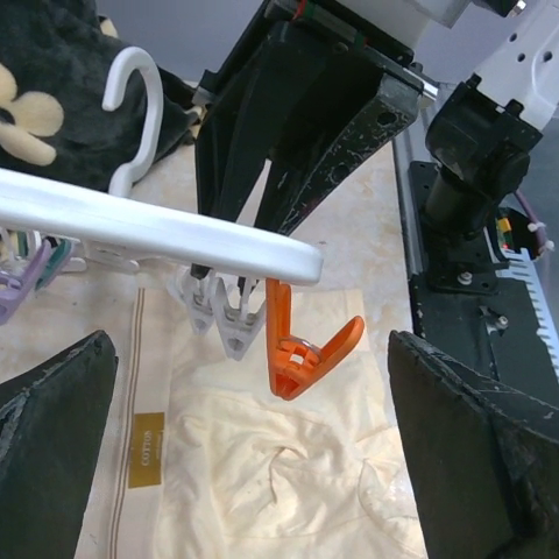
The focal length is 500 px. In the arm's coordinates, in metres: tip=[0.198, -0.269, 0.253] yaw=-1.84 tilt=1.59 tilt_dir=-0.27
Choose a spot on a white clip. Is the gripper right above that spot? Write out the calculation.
White clip: at (240, 323)
Spot straight below the gripper: (247, 547)
Gap right in the picture ≈ -0.004 m
Gap up in the picture ≈ 0.066 m
Picture right, in the arm's axes = (cos(yaw), sin(yaw)) = (cos(-1.84), sin(-1.84)) = (-0.266, -0.964)
Picture up, in the arm's axes = (-sin(yaw), cos(yaw)) = (0.964, -0.266)
Move = gap right · picture right + gap up · picture up = -0.004 · (-0.266, -0.964) + 0.066 · (0.964, -0.266) = (0.065, -0.014) m
New position = tip + move = (0.198, -0.269) + (0.065, -0.014) = (0.263, -0.283) m
Length of the move = √(0.065² + (-0.014)²) = 0.066 m
Lined up (within 0.02 m)? 0.066 ≥ 0.02, so no
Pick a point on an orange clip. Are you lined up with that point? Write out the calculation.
Orange clip: at (302, 361)
Spot straight below the gripper: (247, 547)
Gap right in the picture ≈ 0.020 m
Gap up in the picture ≈ 0.016 m
Picture right, in the arm's axes = (cos(yaw), sin(yaw)) = (cos(-1.84), sin(-1.84)) = (-0.266, -0.964)
Picture up, in the arm's axes = (-sin(yaw), cos(yaw)) = (0.964, -0.266)
Move = gap right · picture right + gap up · picture up = 0.020 · (-0.266, -0.964) + 0.016 · (0.964, -0.266) = (0.010, -0.024) m
New position = tip + move = (0.198, -0.269) + (0.010, -0.024) = (0.208, -0.293) m
Length of the move = √(0.010² + (-0.024)²) = 0.026 m
Lined up (within 0.02 m)? 0.026 ≥ 0.02, so no
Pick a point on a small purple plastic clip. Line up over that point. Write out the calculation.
Small purple plastic clip: at (0, 285)
Spot straight below the gripper: (247, 547)
Gap right in the picture ≈ -0.110 m
Gap up in the picture ≈ 0.061 m
Picture right, in the arm's axes = (cos(yaw), sin(yaw)) = (cos(-1.84), sin(-1.84)) = (-0.266, -0.964)
Picture up, in the arm's axes = (-sin(yaw), cos(yaw)) = (0.964, -0.266)
Move = gap right · picture right + gap up · picture up = -0.110 · (-0.266, -0.964) + 0.061 · (0.964, -0.266) = (0.088, 0.090) m
New position = tip + move = (0.198, -0.269) + (0.088, 0.090) = (0.286, -0.179) m
Length of the move = √(0.088² + 0.090²) = 0.126 m
Already lined up (within 0.02 m)? 0.126 ≥ 0.02, so no
